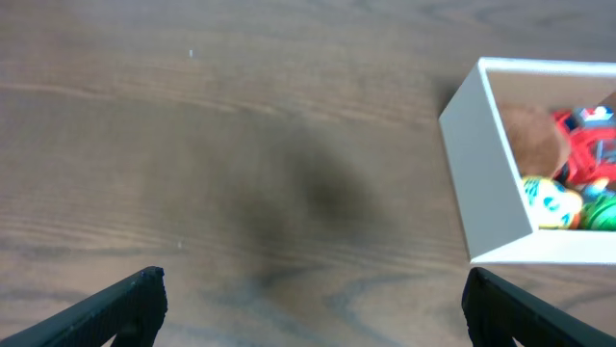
What's the camera's distance to the spot at pixel [522, 103], in centimeters? Reply in plain English.
I'd say 37.2 cm.
How far back from the lens is the spot at pixel [430, 87], in centimeters? Reply in plain English.
Its depth is about 43.6 cm.
I need to know: is the spot at pixel [303, 51] over 30 cm from the camera? (Y/N)
Y
distance from camera to the spot at pixel [331, 274], in centimeters? Reply in plain English.
About 31.2 cm.
Judging from the image, how far is the spot at pixel [522, 103] from the spot at pixel [72, 309], in centimeters? Reply in plain English.
Best guess: 44.7 cm.
Does the spot at pixel [65, 244] appear deeper in the image than the spot at pixel [72, 309]? (Y/N)
Y
